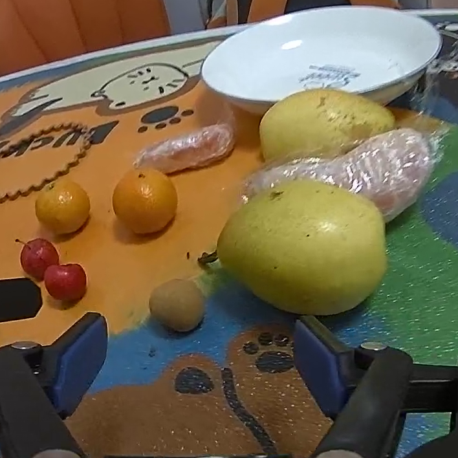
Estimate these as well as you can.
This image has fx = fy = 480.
Which way the small brown round fruit at <176, 304> moves to reach the white plate at <373, 53>, left or right in the image: right.
The way the white plate at <373, 53> must go, vertically in the frame, to land at the small brown round fruit at <176, 304> is down.
versus the small brown round fruit at <176, 304>, the white plate at <373, 53> in camera depth: farther
